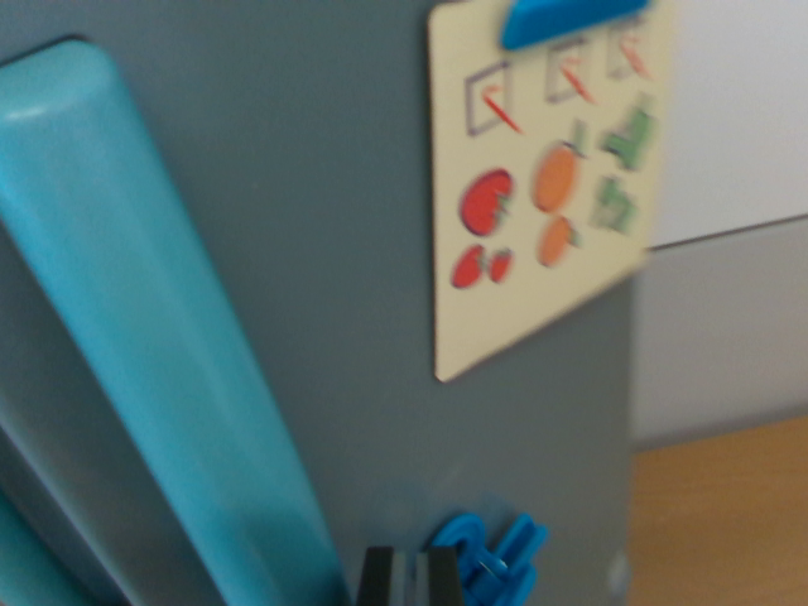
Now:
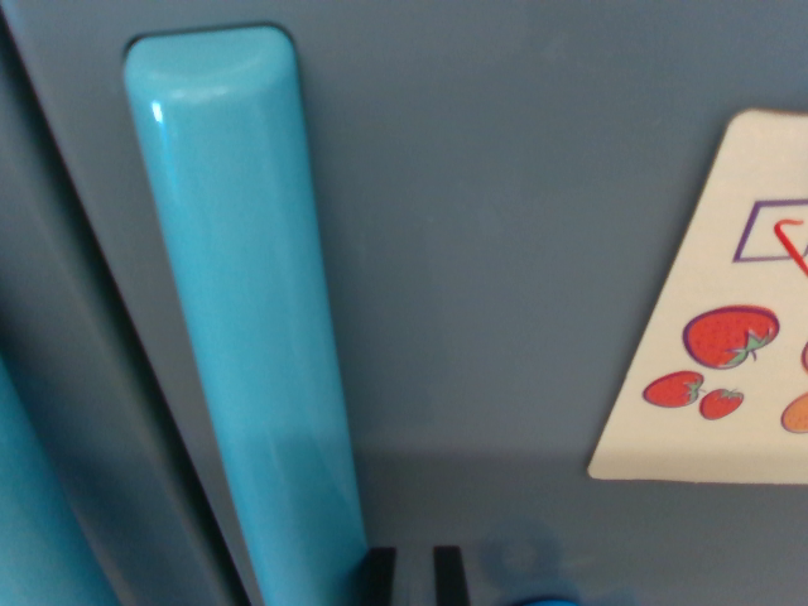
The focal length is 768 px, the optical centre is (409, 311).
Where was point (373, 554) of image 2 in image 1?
on the gripper
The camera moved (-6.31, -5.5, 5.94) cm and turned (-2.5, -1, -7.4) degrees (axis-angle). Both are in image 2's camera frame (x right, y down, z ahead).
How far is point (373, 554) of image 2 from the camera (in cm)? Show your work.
In image 1: it moves with the camera, so can't triangulate
Depth ≈ 14.3 cm
